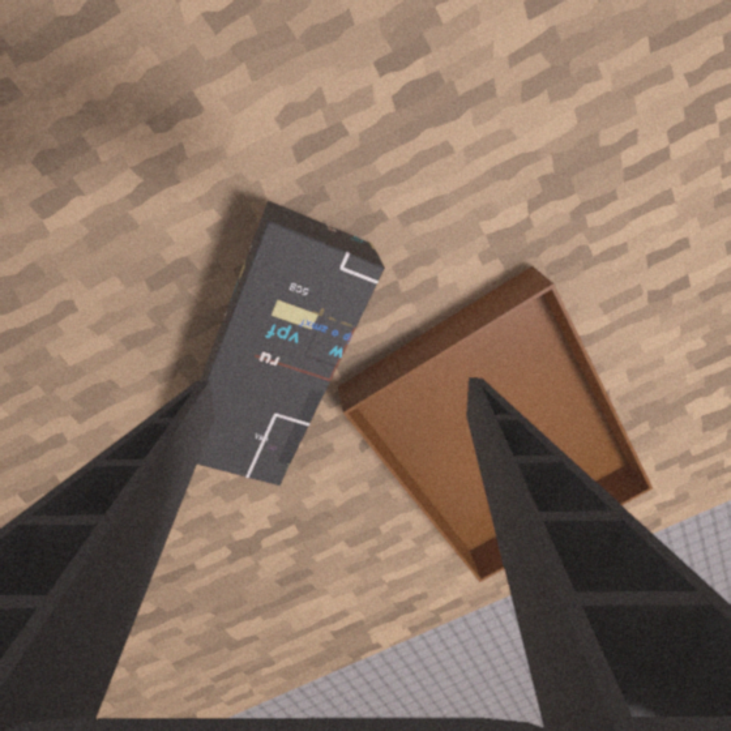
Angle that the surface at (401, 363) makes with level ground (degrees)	90
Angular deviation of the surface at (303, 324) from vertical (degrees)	90
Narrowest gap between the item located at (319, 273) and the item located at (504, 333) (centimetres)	2.0
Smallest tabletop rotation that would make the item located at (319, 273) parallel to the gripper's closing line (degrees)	64
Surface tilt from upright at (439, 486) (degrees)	90
